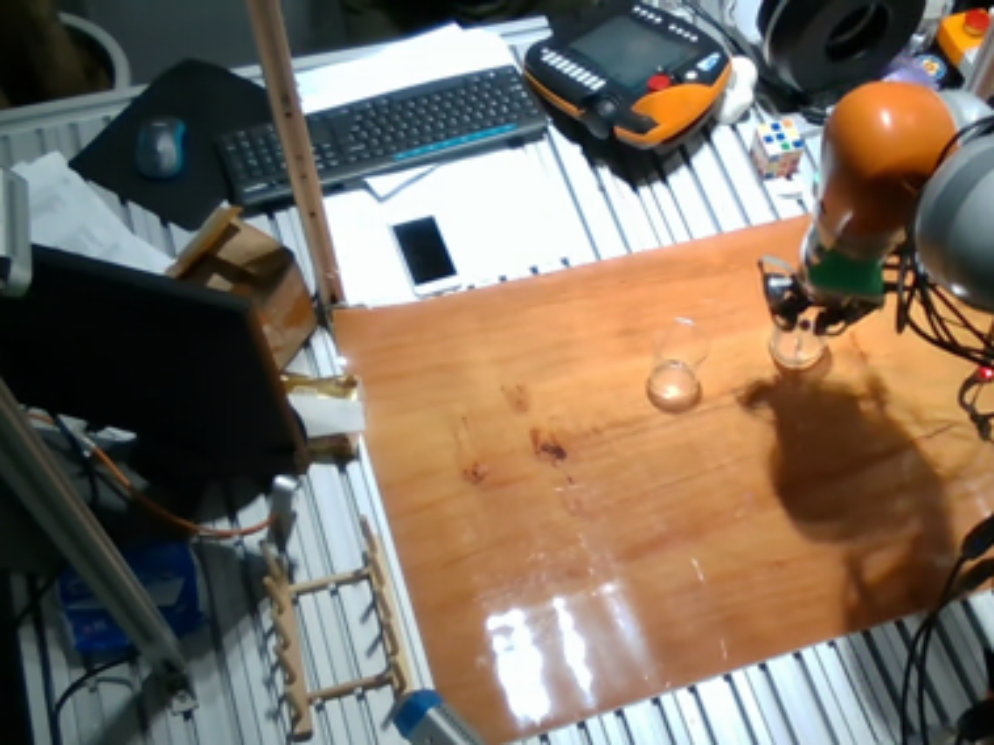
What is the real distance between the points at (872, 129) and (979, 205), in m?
0.179
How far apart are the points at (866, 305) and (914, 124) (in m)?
0.359
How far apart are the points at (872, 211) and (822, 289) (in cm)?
21.7
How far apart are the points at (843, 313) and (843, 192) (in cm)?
32.6
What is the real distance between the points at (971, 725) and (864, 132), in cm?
52.7
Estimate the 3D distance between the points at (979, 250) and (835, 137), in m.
0.241
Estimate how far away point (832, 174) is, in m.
1.126
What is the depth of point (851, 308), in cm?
143.8
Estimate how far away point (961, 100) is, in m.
1.119
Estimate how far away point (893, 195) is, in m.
1.089
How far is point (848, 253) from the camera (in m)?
1.224
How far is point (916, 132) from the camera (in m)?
1.061
